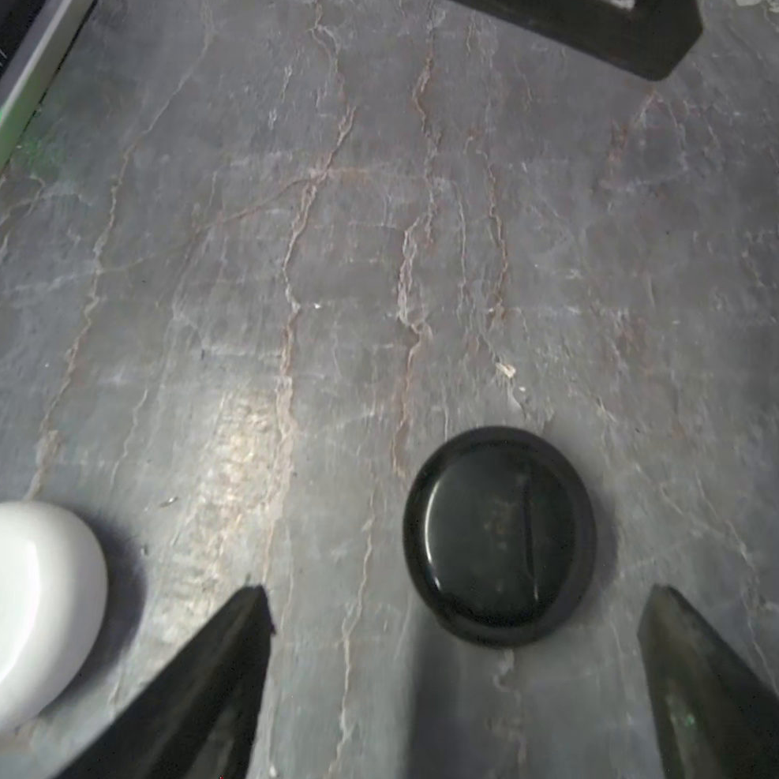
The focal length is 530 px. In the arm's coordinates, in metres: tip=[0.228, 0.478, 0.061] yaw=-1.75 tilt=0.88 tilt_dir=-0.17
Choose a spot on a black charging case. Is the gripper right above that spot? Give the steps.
Black charging case: pixel (498, 536)
Going straight down, the gripper lands at: (449, 604)
Gap right in the picture ≈ 0.012 m
Gap up in the picture ≈ 0.013 m
Picture right, in the arm's axes = (cos(yaw), sin(yaw)) = (cos(-1.75), sin(-1.75)) = (-0.178, -0.984)
Picture up, in the arm's axes = (-sin(yaw), cos(yaw)) = (0.984, -0.178)
Move = gap right × picture right + gap up × picture up = 0.012 × (-0.178, -0.984) + 0.013 × (0.984, -0.178) = (0.011, -0.014) m
Target = tip + move = (0.228, 0.478) + (0.011, -0.014) = (0.239, 0.464) m
Distance to move = √(0.011² + (-0.014)²) = 0.018 m
Lined up (within 0.02 m)? 0.018 < 0.02, so yes
